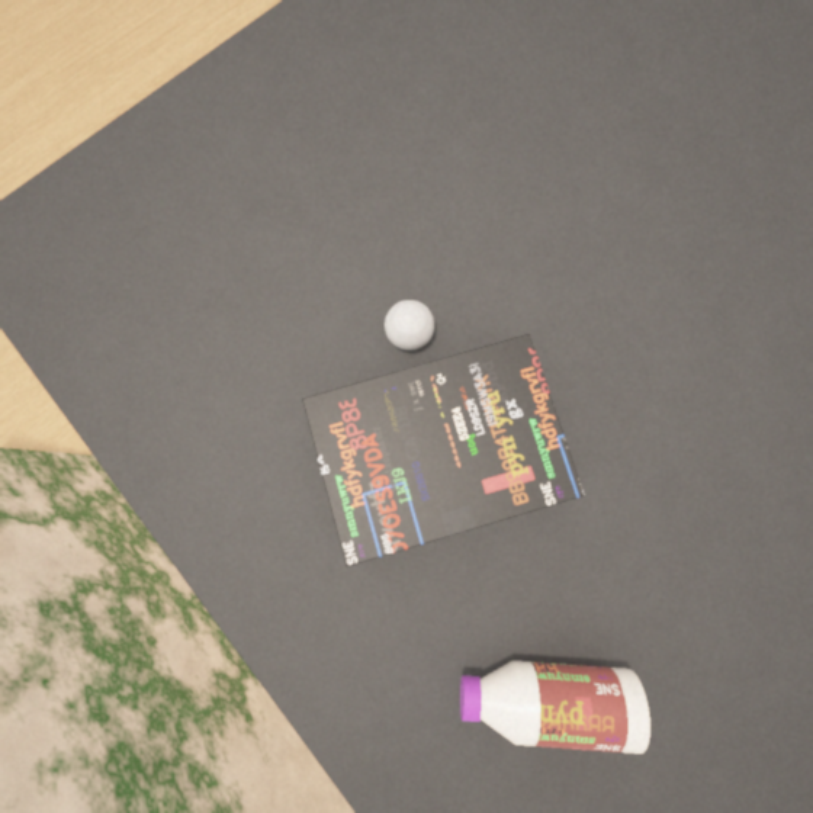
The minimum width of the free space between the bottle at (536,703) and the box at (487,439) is 10.7 cm.
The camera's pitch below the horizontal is 81°.
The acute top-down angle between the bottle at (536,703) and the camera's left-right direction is 4°.
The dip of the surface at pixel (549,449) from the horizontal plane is 0°.
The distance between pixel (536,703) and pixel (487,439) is 19.3 cm.
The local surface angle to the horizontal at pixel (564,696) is 33°.
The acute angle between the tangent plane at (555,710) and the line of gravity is 77°.
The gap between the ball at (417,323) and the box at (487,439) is 2.2 cm.
